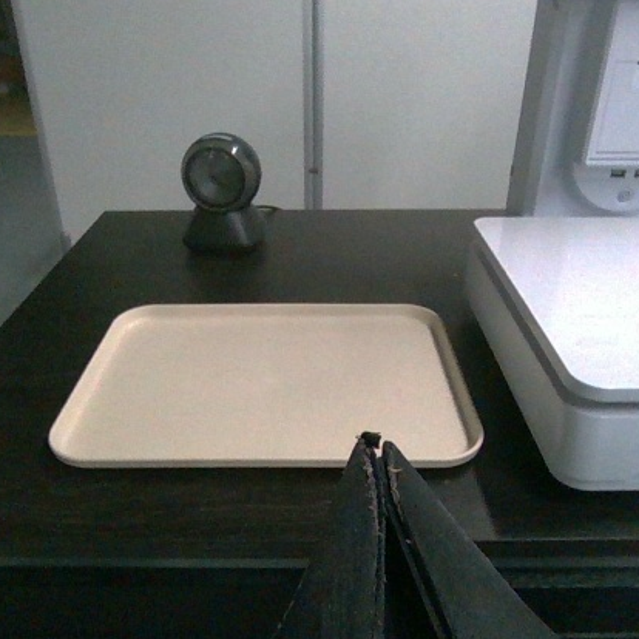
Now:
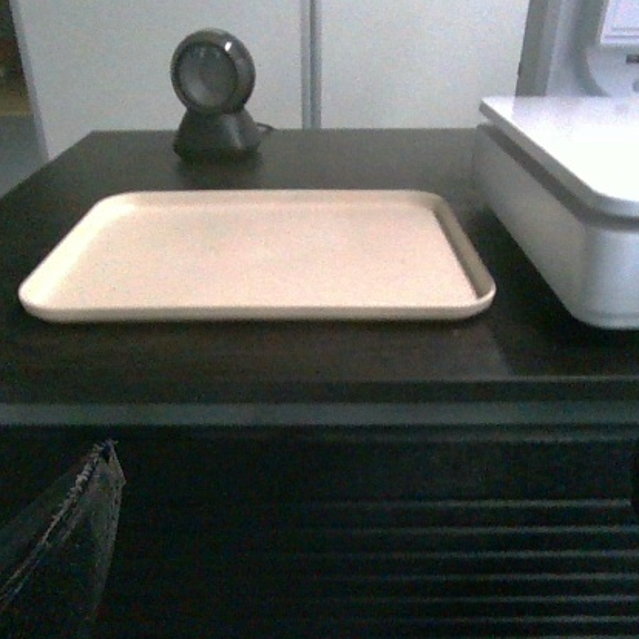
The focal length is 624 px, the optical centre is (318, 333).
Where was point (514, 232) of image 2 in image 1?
[502, 366]
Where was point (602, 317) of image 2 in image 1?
[578, 482]
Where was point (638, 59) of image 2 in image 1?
[621, 174]
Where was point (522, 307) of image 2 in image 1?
[507, 450]
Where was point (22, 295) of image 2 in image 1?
[51, 439]
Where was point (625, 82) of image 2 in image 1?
[610, 193]
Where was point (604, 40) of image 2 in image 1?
[589, 162]
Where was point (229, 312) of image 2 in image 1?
[240, 459]
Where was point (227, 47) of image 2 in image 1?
[234, 151]
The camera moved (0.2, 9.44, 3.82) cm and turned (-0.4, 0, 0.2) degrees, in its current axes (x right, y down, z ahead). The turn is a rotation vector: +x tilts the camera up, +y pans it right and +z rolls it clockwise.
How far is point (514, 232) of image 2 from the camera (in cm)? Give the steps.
Match in image 1: (502, 366)
Lens distortion: small
Without the rotation = (502, 366) rotated by (0.4, 0, -0.2) degrees = (502, 361)
Shift in y = 361 - 232 = 129 px
Pixels from centre = 361 - 333 = 28 px
Depth = (focal length · move down - pixels from centre · move ahead) / shift = (624 · 9.44 - 28 · 3.82) / 129 = (5890.56 - 106.96) / 129 = 5783.6 / 129 = 44.8 cm
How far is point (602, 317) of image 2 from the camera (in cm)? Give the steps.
Match in image 1: (578, 482)
Lens distortion: small
Without the rotation = (578, 482) rotated by (0.4, 0, -0.2) degrees = (578, 476)
Shift in y = 476 - 317 = 159 px
Pixels from centre = 476 - 333 = 143 px
Depth = (focal length · move down - pixels from centre · move ahead) / shift = (624 · 9.44 - 143 · 3.82) / 159 = (5890.56 - 546.26) / 159 = 5344.3 / 159 = 33.6 cm
